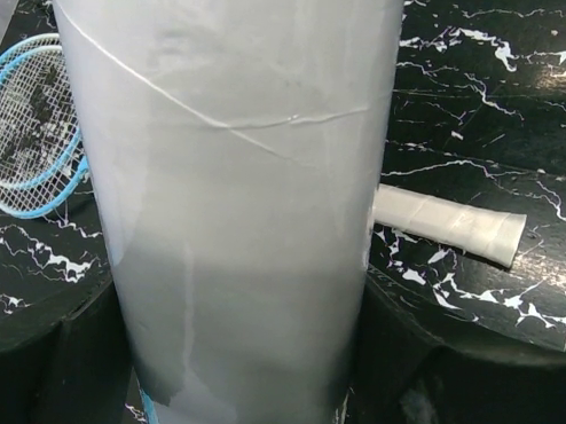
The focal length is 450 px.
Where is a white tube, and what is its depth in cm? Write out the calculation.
Pixel: (486, 233)
Edge pixels: (440, 242), (453, 201)
Size in the image = √((453 - 440)² + (242 - 201)²) = 43 px
Physical size ≈ 2.6 cm
Distance from the camera = focal length × physical size / size in the image = 450 × 2.6 / 43 = 27.2 cm
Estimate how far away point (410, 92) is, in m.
0.322
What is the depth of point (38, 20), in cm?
58.8
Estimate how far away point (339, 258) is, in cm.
9.0
